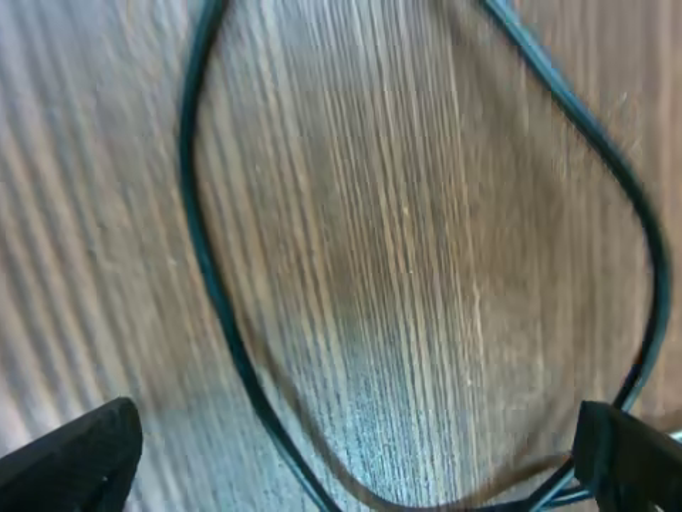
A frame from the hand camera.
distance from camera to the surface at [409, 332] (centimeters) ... 10.7
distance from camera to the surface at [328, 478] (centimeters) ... 11.5
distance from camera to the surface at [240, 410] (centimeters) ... 10.7
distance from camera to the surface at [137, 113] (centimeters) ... 8.9
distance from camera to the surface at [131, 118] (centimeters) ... 9.0
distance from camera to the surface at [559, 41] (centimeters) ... 9.3
